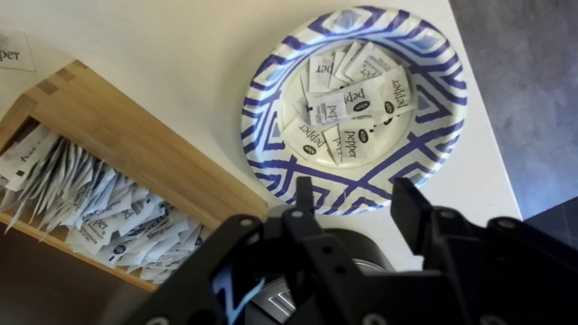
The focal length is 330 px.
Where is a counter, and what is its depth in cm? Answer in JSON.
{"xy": [181, 54], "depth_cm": 21.6}
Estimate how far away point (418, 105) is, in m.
0.238
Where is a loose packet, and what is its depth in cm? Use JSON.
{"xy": [16, 50], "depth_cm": 20.5}
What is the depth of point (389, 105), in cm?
24.1
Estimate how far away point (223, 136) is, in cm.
25.2
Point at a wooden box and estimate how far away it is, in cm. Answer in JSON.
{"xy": [149, 149], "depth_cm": 20.1}
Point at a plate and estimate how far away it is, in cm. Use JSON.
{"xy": [440, 104], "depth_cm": 22.1}
